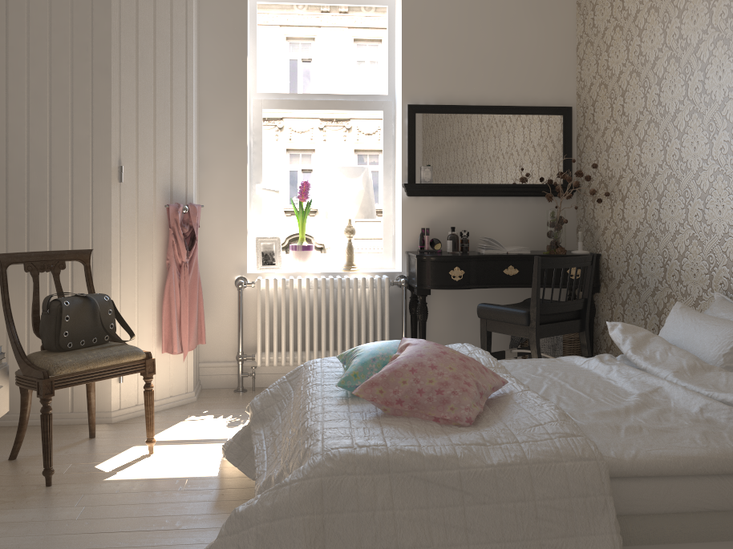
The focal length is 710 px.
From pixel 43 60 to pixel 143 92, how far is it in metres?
0.50

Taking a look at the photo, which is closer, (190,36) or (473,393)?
(473,393)

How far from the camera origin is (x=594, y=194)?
4055 mm

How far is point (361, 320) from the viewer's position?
14.1ft

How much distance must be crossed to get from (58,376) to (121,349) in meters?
0.31

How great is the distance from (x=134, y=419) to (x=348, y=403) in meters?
1.95

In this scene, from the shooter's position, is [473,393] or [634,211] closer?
[473,393]

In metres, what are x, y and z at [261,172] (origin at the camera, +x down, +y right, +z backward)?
(-0.65, -0.68, -4.50)

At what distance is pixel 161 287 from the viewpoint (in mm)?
3830

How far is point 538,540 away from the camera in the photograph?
1.66 m

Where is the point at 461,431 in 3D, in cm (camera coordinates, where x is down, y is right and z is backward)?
(40, 25, -188)

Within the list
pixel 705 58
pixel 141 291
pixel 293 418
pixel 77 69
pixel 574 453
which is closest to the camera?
pixel 574 453

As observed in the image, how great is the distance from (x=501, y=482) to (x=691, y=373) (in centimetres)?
106

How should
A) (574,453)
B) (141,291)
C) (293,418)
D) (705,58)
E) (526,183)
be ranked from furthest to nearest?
(526,183) > (141,291) > (705,58) > (293,418) > (574,453)

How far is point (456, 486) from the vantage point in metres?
1.69

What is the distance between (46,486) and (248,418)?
111cm

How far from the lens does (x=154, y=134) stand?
372 centimetres

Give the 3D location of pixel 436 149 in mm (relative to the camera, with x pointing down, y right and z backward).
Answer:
(-780, 438, -4370)

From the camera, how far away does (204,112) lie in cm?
419

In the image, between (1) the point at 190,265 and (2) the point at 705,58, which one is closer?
(2) the point at 705,58

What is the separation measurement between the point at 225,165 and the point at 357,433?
2724mm

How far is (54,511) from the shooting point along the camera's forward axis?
8.55 feet

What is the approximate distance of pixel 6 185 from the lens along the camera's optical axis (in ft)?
11.4
